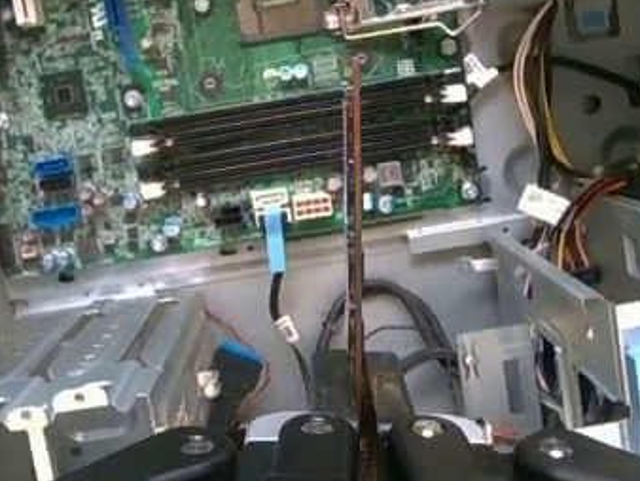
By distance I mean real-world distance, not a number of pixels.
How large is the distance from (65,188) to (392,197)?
6.37 inches

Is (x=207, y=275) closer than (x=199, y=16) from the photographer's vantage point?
No

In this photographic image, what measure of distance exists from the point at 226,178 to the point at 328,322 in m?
0.090

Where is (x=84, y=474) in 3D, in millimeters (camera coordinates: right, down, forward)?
(-32, 31, 103)

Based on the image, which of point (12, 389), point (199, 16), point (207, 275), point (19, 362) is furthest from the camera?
point (207, 275)

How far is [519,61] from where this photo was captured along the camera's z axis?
0.359 m

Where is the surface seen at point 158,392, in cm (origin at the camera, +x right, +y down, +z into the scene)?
(-5.6, 5.2, 26.3)

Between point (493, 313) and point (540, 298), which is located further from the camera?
point (493, 313)

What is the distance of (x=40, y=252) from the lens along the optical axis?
1.220ft

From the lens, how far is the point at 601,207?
13.71 inches

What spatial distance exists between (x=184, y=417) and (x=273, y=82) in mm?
163

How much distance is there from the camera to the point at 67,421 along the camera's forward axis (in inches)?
9.61

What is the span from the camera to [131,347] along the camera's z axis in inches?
11.68

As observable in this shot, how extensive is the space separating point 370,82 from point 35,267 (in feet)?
0.624

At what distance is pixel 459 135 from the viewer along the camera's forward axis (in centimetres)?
35.2

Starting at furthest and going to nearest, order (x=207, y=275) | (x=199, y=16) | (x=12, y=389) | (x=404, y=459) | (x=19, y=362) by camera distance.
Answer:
(x=207, y=275) > (x=199, y=16) > (x=19, y=362) > (x=12, y=389) > (x=404, y=459)

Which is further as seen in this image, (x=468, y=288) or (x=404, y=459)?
(x=468, y=288)

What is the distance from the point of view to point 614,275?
34.9 centimetres

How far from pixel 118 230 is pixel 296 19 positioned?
0.136 m

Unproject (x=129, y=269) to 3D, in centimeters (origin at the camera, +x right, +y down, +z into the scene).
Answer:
(-9.8, 1.5, 38.4)

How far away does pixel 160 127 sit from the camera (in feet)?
1.159

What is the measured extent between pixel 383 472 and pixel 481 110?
0.284 m

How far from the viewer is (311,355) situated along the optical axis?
1.307ft
